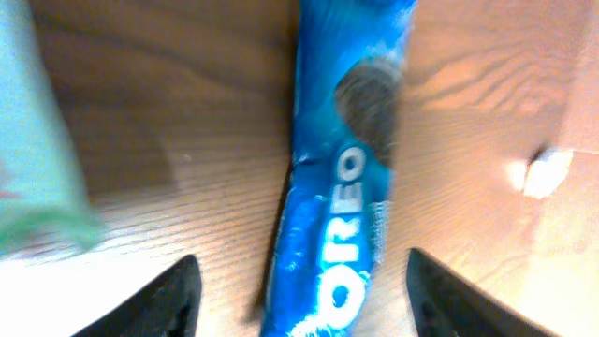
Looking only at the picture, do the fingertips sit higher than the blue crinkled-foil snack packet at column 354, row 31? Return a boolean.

False.

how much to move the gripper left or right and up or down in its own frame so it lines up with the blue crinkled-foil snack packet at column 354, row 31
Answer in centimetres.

You'd move 2.5 cm to the right and 7.0 cm up.

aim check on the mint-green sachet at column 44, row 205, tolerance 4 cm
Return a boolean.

False

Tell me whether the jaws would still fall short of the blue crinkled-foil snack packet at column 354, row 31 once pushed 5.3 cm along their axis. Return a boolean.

True

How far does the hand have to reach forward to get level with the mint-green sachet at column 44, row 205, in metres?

About 0.012 m along the axis.

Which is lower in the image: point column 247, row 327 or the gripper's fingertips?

Point column 247, row 327 is lower in the image.

